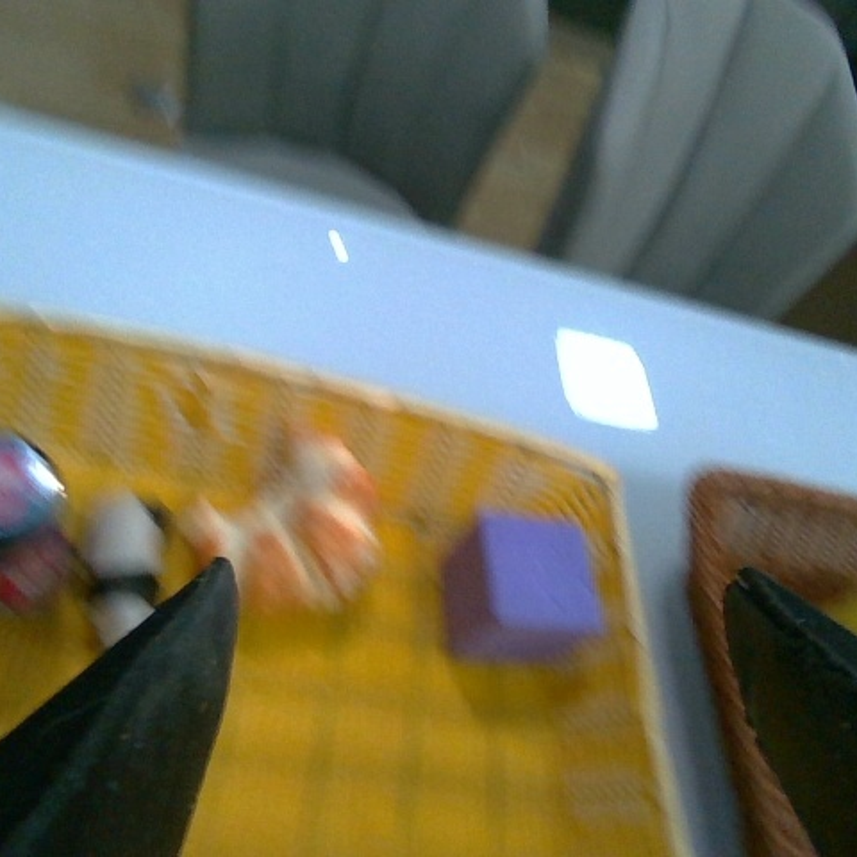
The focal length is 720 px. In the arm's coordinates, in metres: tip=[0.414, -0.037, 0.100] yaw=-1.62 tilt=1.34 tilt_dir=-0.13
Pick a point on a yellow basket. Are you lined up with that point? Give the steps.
Yellow basket: at (377, 786)
Where the gripper would land if lowered vertically: below the image
Error right in the image ≈ 0.062 m
Error up in the image ≈ 0.061 m
Image right, in the arm's axes = (cos(yaw), sin(yaw)) = (cos(-1.62), sin(-1.62)) = (-0.049, -0.999)
Image up, in the arm's axes = (-sin(yaw), cos(yaw)) = (0.999, -0.049)
Move = error right · image right + error up · image up = 0.062 · (-0.049, -0.999) + 0.061 · (0.999, -0.049) = (0.058, -0.065) m
Goal = tip + move = (0.414, -0.037) + (0.058, -0.065) = (0.472, -0.102) m
Length of the move = √(0.058² + (-0.065)²) = 0.087 m
Lined up (within 0.02 m)? 0.087 ≥ 0.02, so no
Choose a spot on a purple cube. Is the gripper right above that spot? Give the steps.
Purple cube: at (522, 586)
Where the gripper would land if lowered vertically: below the image
Error right in the image ≈ 0.109 m
Error up in the image ≈ 0.135 m
Image right, in the arm's axes = (cos(yaw), sin(yaw)) = (cos(-1.62), sin(-1.62)) = (-0.049, -0.999)
Image up, in the arm's axes = (-sin(yaw), cos(yaw)) = (0.999, -0.049)
Move = error right · image right + error up · image up = 0.109 · (-0.049, -0.999) + 0.135 · (0.999, -0.049) = (0.130, -0.116) m
Goal = tip + move = (0.414, -0.037) + (0.130, -0.116) = (0.544, -0.153) m
Length of the move = √(0.130² + (-0.116)²) = 0.174 m
Lined up (within 0.02 m)? 0.174 ≥ 0.02, so no
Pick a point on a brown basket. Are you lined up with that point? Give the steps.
Brown basket: at (741, 538)
Where the gripper would land if lowered vertically: below the image
Error right in the image ≈ 0.288 m
Error up in the image ≈ 0.226 m
Image right, in the arm's axes = (cos(yaw), sin(yaw)) = (cos(-1.62), sin(-1.62)) = (-0.049, -0.999)
Image up, in the arm's axes = (-sin(yaw), cos(yaw)) = (0.999, -0.049)
Move = error right · image right + error up · image up = 0.288 · (-0.049, -0.999) + 0.226 · (0.999, -0.049) = (0.212, -0.299) m
Goal = tip + move = (0.414, -0.037) + (0.212, -0.299) = (0.626, -0.336) m
Length of the move = √(0.212² + (-0.299)²) = 0.367 m
Lined up (within 0.02 m)? 0.367 ≥ 0.02, so no
